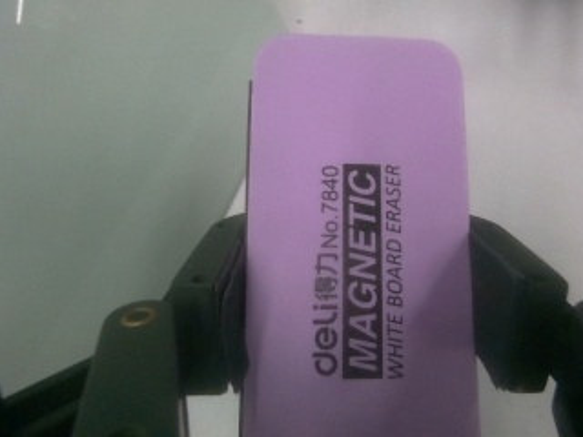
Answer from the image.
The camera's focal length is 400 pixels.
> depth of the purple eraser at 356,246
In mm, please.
78
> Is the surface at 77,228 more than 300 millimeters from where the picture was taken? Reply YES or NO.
NO
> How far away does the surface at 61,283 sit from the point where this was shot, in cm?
12.0
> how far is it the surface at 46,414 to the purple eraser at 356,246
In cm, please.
5.9
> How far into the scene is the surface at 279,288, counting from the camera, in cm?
7.8
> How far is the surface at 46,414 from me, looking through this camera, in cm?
6.4
